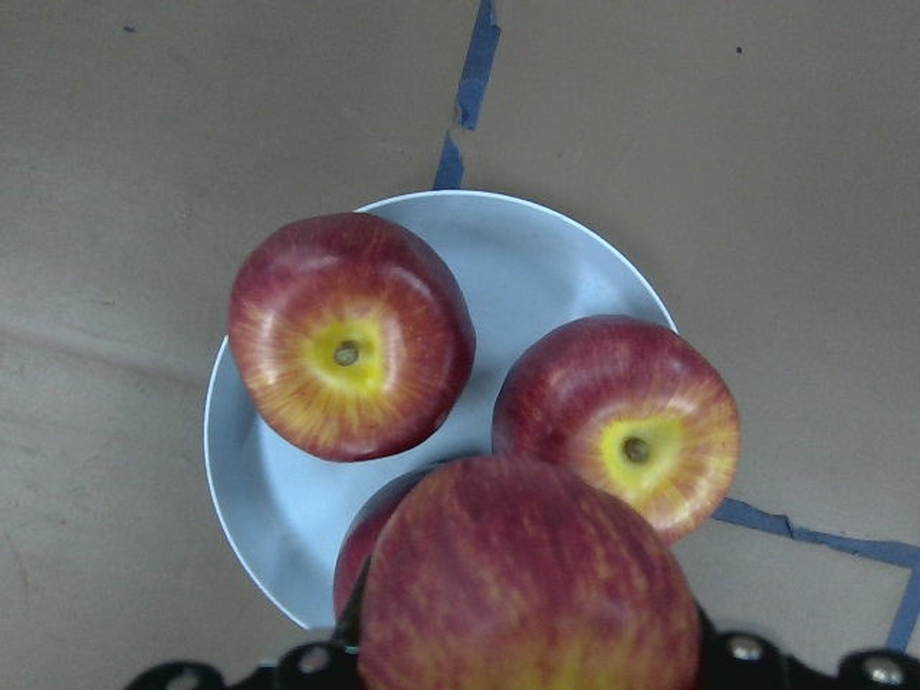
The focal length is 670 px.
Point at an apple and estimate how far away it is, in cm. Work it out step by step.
Location: (352, 337)
Edge pixels: (312, 219), (390, 453)
Size in the image = √((390 - 312)² + (453 - 219)²) = 247 px
Physical size ≈ 7.4 cm
Depth = focal length × physical size / size in the image = 670 × 7.4 / 247 = 20.1 cm
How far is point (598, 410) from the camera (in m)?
0.199
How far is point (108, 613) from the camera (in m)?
0.271
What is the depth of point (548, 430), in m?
0.203
